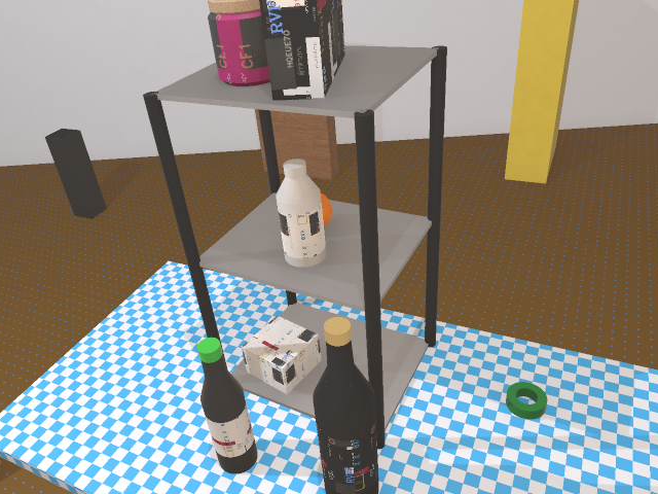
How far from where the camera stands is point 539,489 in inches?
30.19

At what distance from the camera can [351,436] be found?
667mm

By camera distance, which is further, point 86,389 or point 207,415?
point 86,389

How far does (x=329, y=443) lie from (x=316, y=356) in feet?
0.940

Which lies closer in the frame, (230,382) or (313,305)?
(230,382)

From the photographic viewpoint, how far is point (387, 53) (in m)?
0.728

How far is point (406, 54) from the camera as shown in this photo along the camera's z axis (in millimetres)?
716

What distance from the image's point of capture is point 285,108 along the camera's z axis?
596 millimetres

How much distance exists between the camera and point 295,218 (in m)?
0.739

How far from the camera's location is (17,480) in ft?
5.911

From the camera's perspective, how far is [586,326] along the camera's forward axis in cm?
223.3

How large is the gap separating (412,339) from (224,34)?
0.623 meters

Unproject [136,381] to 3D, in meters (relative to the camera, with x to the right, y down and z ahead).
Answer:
(-0.349, 0.243, 0.980)

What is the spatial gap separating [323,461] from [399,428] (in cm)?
17.9

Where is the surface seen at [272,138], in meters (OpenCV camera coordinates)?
(-0.095, -0.182, 0.926)

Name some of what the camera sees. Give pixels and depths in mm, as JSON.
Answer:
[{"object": "box", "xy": [282, 354], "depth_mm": 914}, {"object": "bottle", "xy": [225, 411], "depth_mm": 736}]

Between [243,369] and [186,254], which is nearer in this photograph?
[186,254]

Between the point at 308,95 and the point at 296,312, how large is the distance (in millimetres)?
579
